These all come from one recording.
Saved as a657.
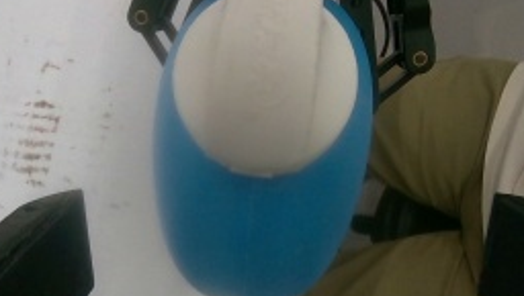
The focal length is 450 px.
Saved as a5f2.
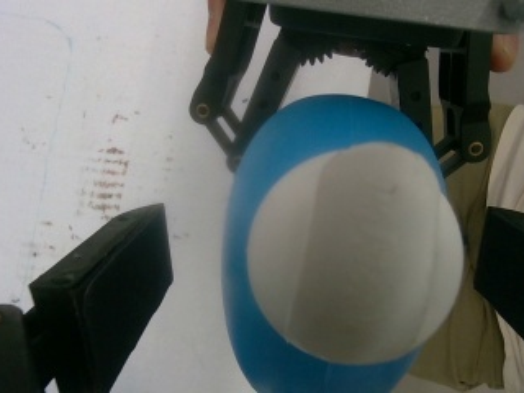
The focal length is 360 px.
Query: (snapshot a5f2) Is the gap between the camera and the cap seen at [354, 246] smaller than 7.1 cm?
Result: Yes
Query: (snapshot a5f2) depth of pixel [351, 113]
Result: I'd say 6.3 cm.
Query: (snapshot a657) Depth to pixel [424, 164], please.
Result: It's roughly 52.7 cm from the lens.
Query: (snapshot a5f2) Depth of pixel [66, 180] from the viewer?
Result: Roughly 36.3 cm.
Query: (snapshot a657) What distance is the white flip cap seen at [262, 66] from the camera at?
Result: Roughly 7.5 cm from the viewpoint.
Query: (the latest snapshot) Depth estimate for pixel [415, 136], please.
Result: The depth is 6.6 cm.
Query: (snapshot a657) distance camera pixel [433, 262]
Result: Looks like 50.8 cm.
